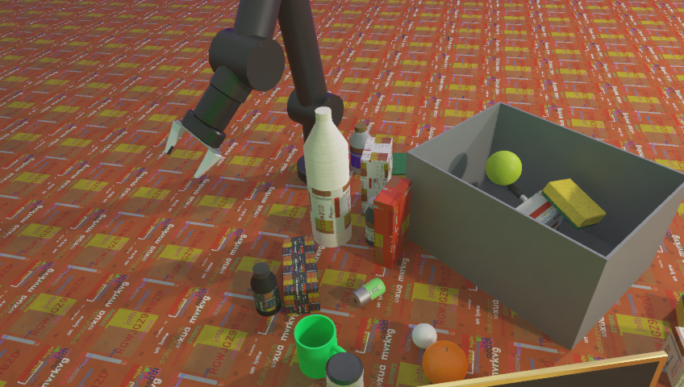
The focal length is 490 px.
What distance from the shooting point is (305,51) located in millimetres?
1040

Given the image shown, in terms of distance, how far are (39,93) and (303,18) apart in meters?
1.275

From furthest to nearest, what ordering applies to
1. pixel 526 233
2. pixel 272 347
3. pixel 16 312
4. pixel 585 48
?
pixel 585 48 > pixel 16 312 > pixel 272 347 > pixel 526 233

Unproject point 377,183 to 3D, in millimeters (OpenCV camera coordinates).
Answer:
(77, -22, 1085)

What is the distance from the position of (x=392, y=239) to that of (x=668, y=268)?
55.7 centimetres

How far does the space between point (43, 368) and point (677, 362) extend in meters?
1.058

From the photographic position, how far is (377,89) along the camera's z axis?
167.9cm

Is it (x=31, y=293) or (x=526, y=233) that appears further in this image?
(x=31, y=293)

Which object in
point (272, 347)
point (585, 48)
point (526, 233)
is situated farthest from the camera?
point (585, 48)

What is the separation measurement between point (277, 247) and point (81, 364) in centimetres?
42.6

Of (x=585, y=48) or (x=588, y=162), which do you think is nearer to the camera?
(x=588, y=162)

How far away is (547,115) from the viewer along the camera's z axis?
1486 millimetres

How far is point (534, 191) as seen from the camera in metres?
1.134

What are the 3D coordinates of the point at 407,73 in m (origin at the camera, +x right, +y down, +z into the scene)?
(0.236, -0.430, 1.767)

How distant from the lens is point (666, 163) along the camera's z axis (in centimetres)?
126.6

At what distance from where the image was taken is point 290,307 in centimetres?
91.6

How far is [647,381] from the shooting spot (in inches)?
24.61

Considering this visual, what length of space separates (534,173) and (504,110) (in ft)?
0.518

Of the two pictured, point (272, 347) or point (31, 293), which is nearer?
point (272, 347)

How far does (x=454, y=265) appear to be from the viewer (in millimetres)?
997

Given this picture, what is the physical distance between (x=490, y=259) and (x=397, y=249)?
0.190 metres

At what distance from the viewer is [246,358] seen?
862mm

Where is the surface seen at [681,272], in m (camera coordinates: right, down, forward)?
(0.672, 0.156, 0.974)
